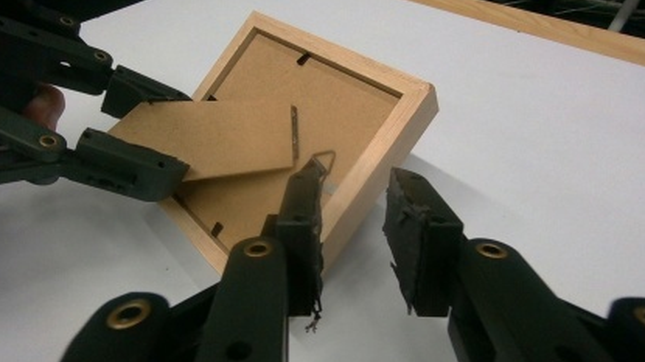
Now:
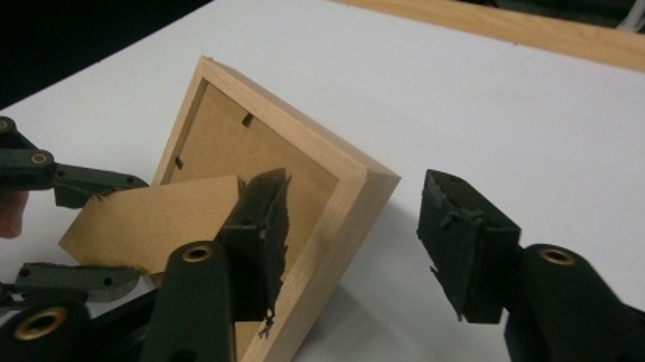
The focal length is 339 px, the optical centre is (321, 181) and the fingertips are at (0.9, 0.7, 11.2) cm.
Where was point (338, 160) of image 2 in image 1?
[401, 79]
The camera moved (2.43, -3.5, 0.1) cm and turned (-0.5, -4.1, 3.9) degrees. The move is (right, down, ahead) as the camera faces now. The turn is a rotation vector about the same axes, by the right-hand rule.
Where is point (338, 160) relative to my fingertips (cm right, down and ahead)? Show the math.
Match in image 1: (401, 79)
Lens distortion: small
Without the rotation = (401, 79) rotated by (0.5, 4.1, -3.9) degrees = (420, 68)
Disparity in y = 68 - 160 = -92 px
Pixels from centre = 68 - 181 = -113 px
Depth = (focal length × move down - pixels from centre × move ahead) / disparity = (339 × (-3.5) - (-113) × 0.1) / (-92) = (-1186.5 - (-11.3)) / (-92) = -1175.2 / (-92) = 12.8 cm
Right of the camera = (x - centre x) × depth / focal length = (338 - 321) × 12.8 / 339 = 0.6 cm
Down from the camera = (y - centre y) × depth / focal length = (160 - 181) × 12.8 / 339 = -0.8 cm
From the fingertips = (right, down, depth) - fingertips = (0.6, -0.8, 12.8) - (0.9, 0.7, 11.2) = (-0.3, -1.5, 1.6) cm
Between the fingers? no
